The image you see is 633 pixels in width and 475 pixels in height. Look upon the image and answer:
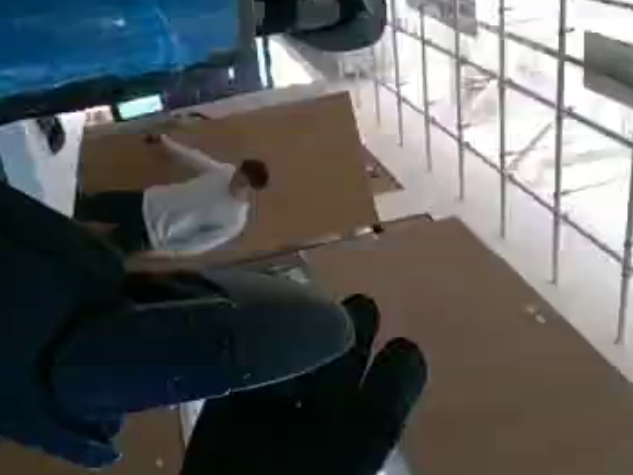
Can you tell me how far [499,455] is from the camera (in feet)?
8.625

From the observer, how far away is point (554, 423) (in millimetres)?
2755

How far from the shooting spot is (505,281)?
355.2cm

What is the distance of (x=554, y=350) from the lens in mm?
3115

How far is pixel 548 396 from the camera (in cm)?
287.7
